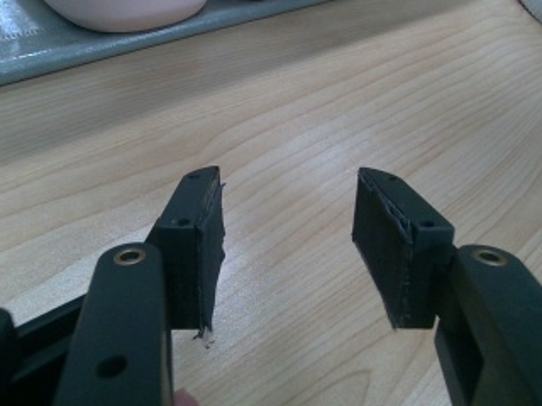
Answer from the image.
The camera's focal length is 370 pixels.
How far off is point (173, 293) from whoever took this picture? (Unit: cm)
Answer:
Depth: 8 centimeters.
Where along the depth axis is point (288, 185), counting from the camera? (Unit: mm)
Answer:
182 millimeters from the camera.
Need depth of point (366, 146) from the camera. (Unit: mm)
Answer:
I'd say 210 millimeters.
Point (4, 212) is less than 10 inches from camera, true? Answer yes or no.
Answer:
Yes.
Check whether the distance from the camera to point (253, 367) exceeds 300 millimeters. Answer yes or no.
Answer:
No.
